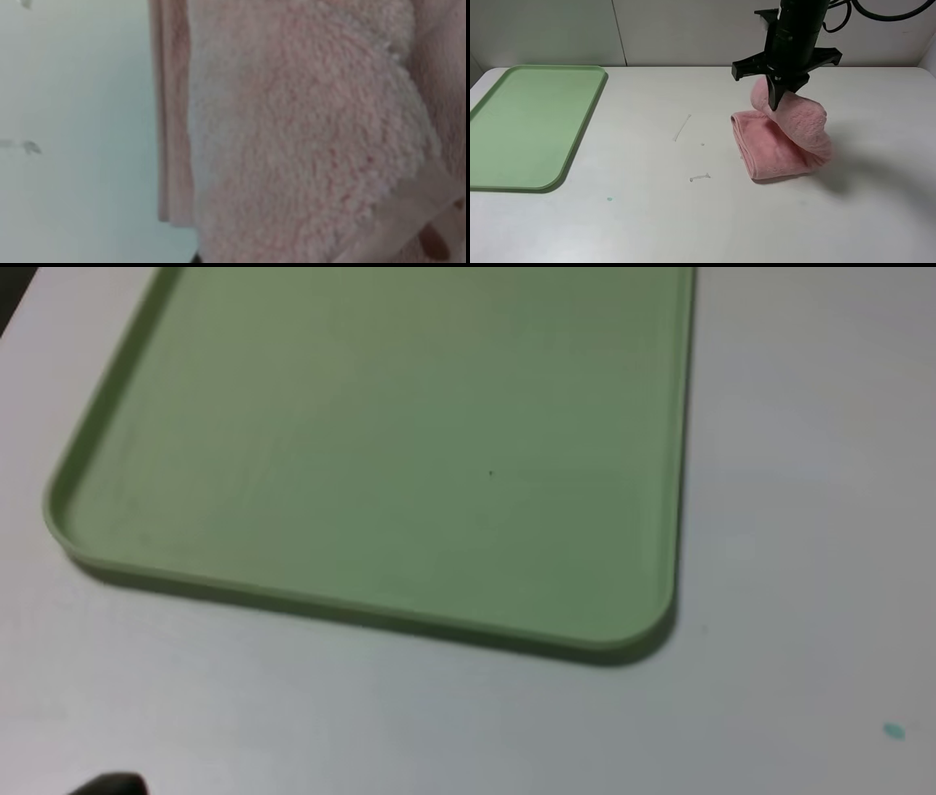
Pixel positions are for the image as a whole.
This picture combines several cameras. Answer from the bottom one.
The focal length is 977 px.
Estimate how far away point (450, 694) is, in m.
0.389
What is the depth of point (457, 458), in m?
0.452
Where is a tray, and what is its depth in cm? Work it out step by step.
Pixel: (406, 410)
Endpoints: (97, 393), (683, 432)
Apparent span = √((683 − 97)² + (432 − 393)²) = 587 px
Physical span ≈ 27.1 cm
Depth = focal length × physical span / apparent span = 977 × 27.1 / 587 = 45.1 cm
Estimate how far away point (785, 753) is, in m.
0.389
